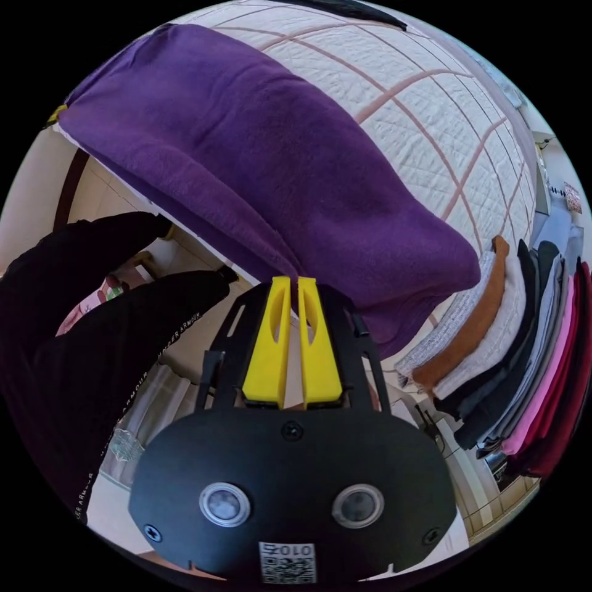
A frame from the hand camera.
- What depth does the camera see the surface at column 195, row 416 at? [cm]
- Looks like 4.6 centimetres.
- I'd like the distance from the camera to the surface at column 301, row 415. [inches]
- Estimated at 1.9 inches.
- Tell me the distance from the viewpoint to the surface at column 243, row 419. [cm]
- 4.7 centimetres from the camera.
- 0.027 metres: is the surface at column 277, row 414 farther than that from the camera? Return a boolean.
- True
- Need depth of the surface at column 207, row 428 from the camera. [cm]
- Somewhere near 4.4 centimetres.
